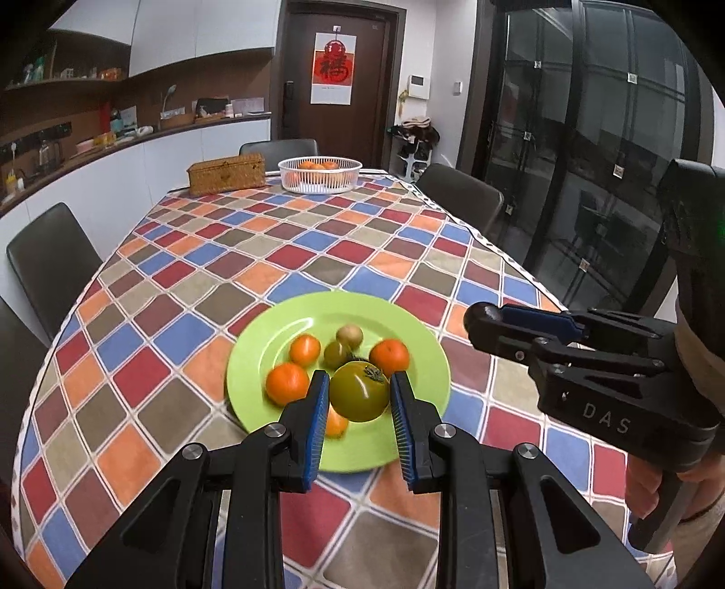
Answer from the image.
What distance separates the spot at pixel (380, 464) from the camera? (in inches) 7.4
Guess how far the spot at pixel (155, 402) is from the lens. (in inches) 8.6
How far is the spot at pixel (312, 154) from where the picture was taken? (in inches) 43.1
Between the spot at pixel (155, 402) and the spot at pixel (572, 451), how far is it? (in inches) 17.3
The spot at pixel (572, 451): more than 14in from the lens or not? nope
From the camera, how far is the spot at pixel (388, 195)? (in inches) 30.4
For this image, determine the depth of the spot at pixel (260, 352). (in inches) 10.6
